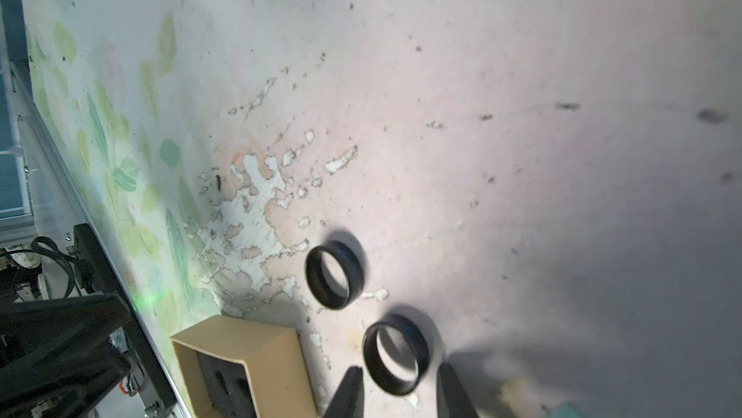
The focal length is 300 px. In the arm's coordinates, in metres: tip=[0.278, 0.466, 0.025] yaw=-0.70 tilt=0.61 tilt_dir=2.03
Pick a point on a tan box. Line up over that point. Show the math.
Tan box: pixel (264, 347)
Going straight down, the gripper lands at: (407, 361)
Gap right in the picture ≈ -0.061 m
Gap up in the picture ≈ -0.011 m, ignoring height (the point only appears above the landing spot because of the viewpoint)
Picture right, in the arm's axes = (cos(yaw), sin(yaw)) = (cos(-0.70), sin(-0.70)) = (0.765, -0.644)
Picture up, in the arm's axes = (-sin(yaw), cos(yaw)) = (0.644, 0.765)
Move = gap right * picture right + gap up * picture up = -0.061 * (0.765, -0.644) + (-0.011) * (0.644, 0.765) = (-0.054, 0.031) m
New position = tip + move = (0.278, 0.466) + (-0.054, 0.031) = (0.224, 0.497) m
Distance to move = sqrt((-0.054)^2 + 0.031^2) = 0.062 m
Lined up before the move (within 0.02 m)? 0.062 >= 0.02, so no
